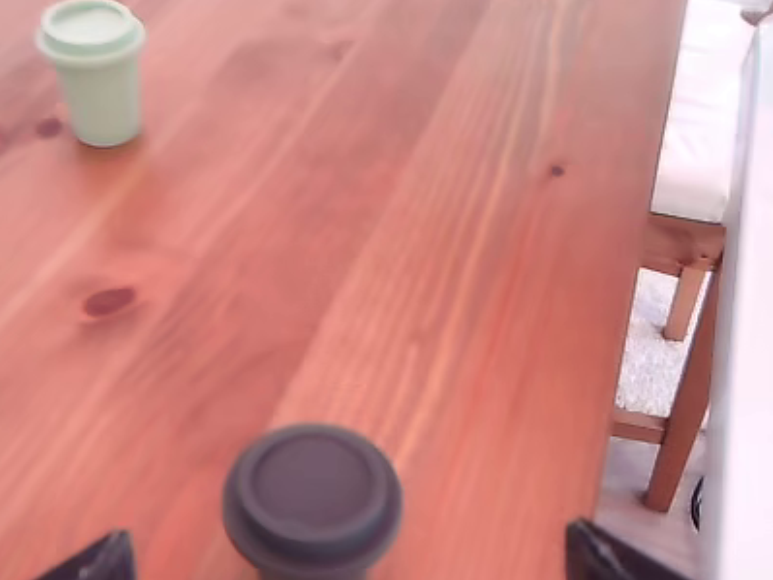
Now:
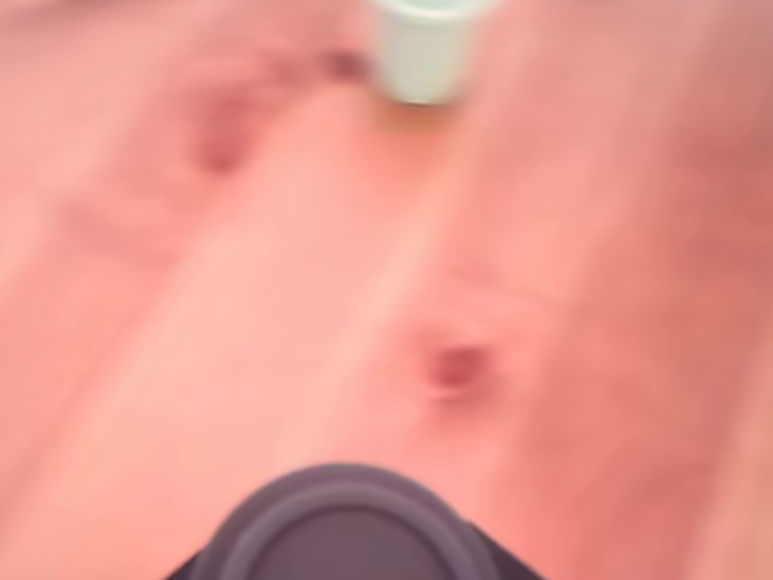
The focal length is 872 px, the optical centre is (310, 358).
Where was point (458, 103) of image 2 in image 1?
[137, 144]
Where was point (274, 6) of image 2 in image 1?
out of view
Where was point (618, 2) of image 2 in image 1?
[267, 80]
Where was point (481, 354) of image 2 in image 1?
[129, 292]
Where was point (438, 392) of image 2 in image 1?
[90, 319]
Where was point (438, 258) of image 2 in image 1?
[104, 236]
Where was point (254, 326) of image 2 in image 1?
out of view
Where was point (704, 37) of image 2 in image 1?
[329, 95]
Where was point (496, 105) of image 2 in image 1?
[164, 143]
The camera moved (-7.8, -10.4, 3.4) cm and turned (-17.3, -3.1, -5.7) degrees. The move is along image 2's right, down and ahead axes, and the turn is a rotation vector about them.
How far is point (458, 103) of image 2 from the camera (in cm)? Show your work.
In image 1: (137, 144)
Lens distortion: small
With the camera's turn undone = (137, 144) rotated by (17.3, 3.1, 5.7) degrees = (205, -181)
Shift in y = -181 - 103 = -284 px
Pixels from centre = -181 - 358 = -539 px
Depth = (focal length · move down - pixels from centre · move ahead) / shift = (872 · (-10.4) - (-539) · 3.4) / (-284) = (-9068.8 - (-1832.6)) / (-284) = -7236.2 / (-284) = 25.5 cm
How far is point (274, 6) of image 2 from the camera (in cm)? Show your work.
In image 1: out of view, so can't triangulate
Estimated depth ≈ 26.8 cm
